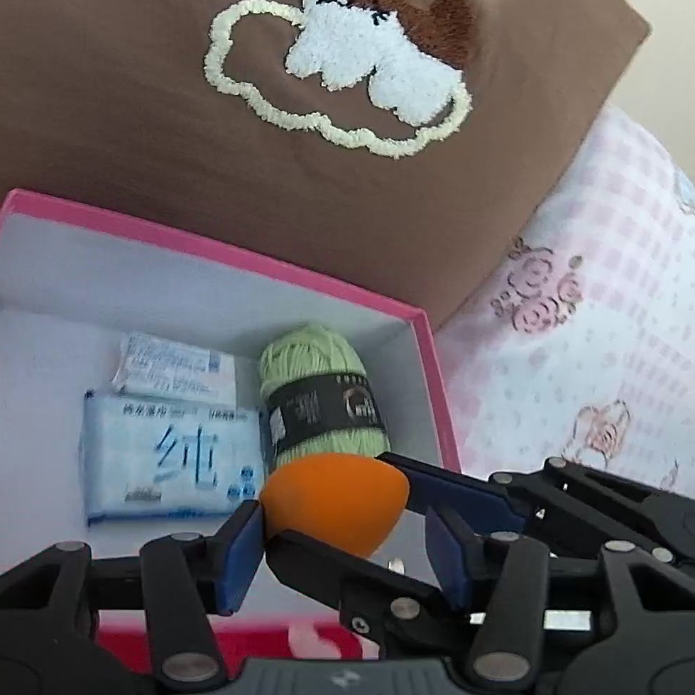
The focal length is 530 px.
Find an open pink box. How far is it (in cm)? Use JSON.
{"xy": [196, 250], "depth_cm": 29.1}
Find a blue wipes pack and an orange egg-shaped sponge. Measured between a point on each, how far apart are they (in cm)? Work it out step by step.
Blue wipes pack: at (167, 471), depth ≈ 30.9 cm
Orange egg-shaped sponge: at (331, 502), depth ≈ 15.4 cm
Gap across the image ≈ 10.4 cm
Depth gap = 30.9 - 15.4 = 15.5 cm
Straight-line distance = sqrt(gap across the image^2 + depth gap^2) = sqrt(10.4^2 + 15.5^2) = 18.7 cm
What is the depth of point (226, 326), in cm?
35.6
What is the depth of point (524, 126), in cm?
29.8
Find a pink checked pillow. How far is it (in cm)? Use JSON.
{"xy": [622, 307], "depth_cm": 41.9}
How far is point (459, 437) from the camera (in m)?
0.416
